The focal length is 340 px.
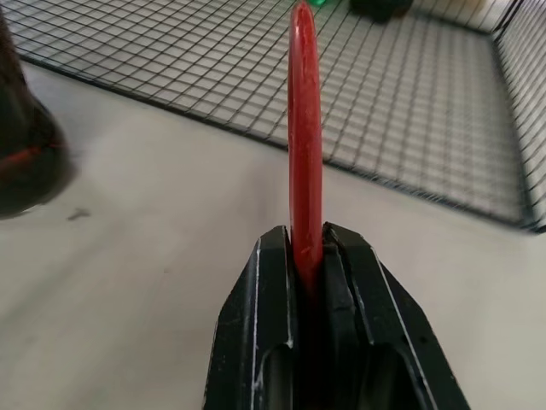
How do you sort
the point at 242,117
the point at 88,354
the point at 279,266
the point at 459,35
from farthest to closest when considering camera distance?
the point at 459,35
the point at 242,117
the point at 88,354
the point at 279,266

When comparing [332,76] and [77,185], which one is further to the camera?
[332,76]

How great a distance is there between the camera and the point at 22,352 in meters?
0.108

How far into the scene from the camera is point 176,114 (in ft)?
0.611

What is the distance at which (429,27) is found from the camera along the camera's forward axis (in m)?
0.288

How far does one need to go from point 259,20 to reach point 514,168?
0.205m

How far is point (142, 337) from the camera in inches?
4.46

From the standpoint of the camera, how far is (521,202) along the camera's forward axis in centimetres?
17.5

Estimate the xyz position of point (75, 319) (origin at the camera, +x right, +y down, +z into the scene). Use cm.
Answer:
(-6.8, 4.0, 11.6)

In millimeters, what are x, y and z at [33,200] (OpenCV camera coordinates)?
(-98, -2, 138)

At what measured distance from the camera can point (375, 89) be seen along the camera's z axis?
0.737 ft

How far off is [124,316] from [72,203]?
58 millimetres

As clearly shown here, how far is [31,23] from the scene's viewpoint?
22.0cm

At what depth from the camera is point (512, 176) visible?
0.188 metres

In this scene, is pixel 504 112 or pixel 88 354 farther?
pixel 504 112

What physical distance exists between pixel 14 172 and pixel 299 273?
0.121 metres

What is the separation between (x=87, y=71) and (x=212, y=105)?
0.256 ft

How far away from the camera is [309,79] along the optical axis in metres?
0.071

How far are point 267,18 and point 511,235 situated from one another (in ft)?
0.741

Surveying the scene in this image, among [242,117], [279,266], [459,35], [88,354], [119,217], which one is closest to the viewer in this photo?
[279,266]

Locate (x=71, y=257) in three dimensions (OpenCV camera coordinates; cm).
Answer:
(-7.7, 2.1, 13.0)

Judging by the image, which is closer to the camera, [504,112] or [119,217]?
[119,217]

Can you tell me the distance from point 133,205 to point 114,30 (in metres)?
0.152
